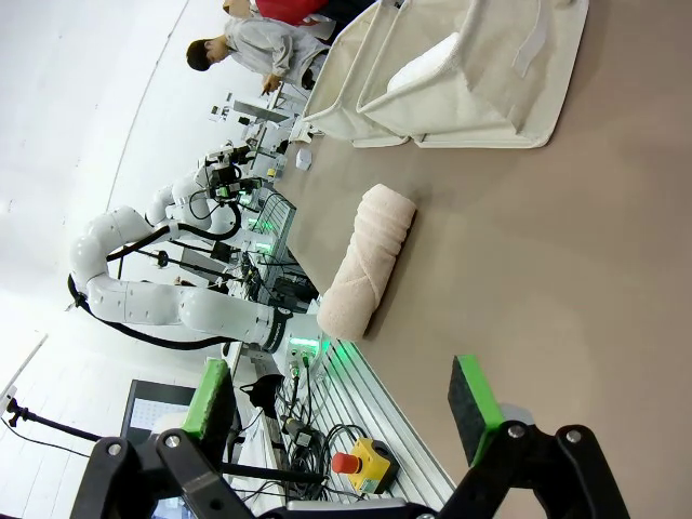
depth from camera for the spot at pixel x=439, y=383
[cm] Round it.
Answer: Looks like 39 cm.
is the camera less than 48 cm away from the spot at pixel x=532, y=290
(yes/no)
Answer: yes
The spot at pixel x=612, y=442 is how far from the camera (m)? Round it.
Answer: Close to 0.20 m.
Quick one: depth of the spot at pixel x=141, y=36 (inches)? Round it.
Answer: Maybe 154 in.
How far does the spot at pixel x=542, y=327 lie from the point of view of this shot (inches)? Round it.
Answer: Close to 12 in.
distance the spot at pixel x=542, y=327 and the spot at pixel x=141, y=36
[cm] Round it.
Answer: Approximately 548 cm.
